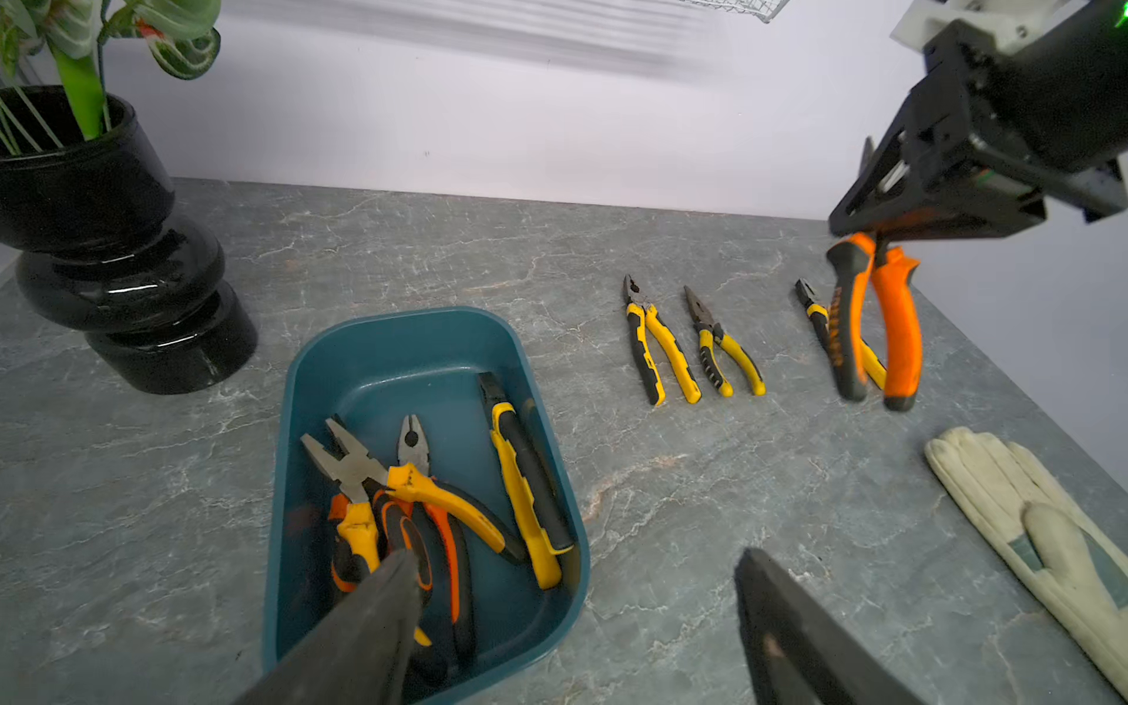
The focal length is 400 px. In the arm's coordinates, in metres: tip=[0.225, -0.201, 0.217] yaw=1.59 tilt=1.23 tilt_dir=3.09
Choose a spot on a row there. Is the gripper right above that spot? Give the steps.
Row there: pixel (662, 341)
Where the gripper would land: (515, 661)
Gap right in the picture ≈ 0.141 m
Gap up in the picture ≈ 0.275 m
Picture right, in the arm's axes = (cos(yaw), sin(yaw)) = (cos(1.59), sin(1.59)) = (-0.019, 1.000)
Picture up, in the arm's axes = (-sin(yaw), cos(yaw)) = (-1.000, -0.019)
Move = gap right × picture right + gap up × picture up = 0.141 × (-0.019, 1.000) + 0.275 × (-1.000, -0.019) = (-0.278, 0.136) m
Target = tip + move = (0.225, -0.201) + (-0.278, 0.136) = (-0.053, -0.065) m
Distance to move = √((-0.278)² + 0.136²) = 0.309 m
Lined up (within 0.02 m)? 0.309 ≥ 0.02, so no
